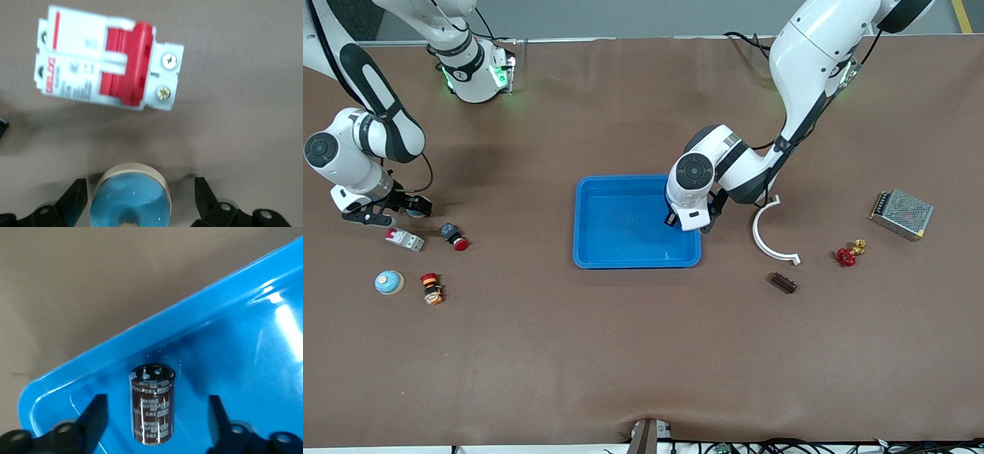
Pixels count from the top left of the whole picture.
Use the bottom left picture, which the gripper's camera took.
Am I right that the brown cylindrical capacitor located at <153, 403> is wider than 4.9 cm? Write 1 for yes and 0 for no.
0
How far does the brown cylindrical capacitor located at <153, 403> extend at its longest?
About 4.9 cm.
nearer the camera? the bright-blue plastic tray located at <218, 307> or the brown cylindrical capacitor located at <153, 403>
The bright-blue plastic tray.
